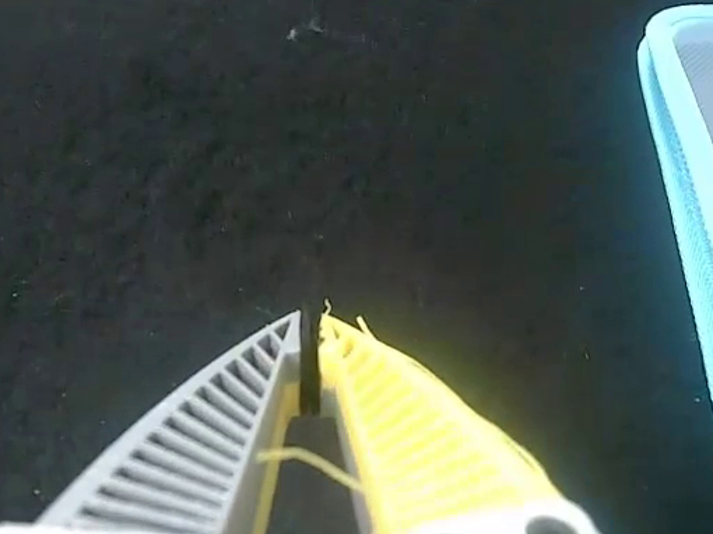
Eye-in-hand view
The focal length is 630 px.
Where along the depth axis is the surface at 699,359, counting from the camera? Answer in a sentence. Relative to the camera, the surface at 699,359 sits at a depth of 20.2 cm.
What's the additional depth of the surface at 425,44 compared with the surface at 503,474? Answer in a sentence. Seen from the camera, the surface at 425,44 lies further off than the surface at 503,474 by about 19.1 cm.
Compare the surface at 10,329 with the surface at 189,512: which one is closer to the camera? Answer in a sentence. Between the surface at 10,329 and the surface at 189,512, the lens is nearest to the surface at 189,512.
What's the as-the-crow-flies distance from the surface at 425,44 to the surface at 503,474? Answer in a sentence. Measured in 3D, the distance from the surface at 425,44 to the surface at 503,474 is 23.0 cm.
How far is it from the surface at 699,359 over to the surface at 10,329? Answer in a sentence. The 3D distance between the surface at 699,359 and the surface at 10,329 comes to 22.3 cm.
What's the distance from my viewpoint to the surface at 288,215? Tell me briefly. The camera depth at the surface at 288,215 is 23.4 cm.
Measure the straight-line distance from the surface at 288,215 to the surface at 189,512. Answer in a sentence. A string stretched from the surface at 288,215 to the surface at 189,512 would measure 15.8 cm.
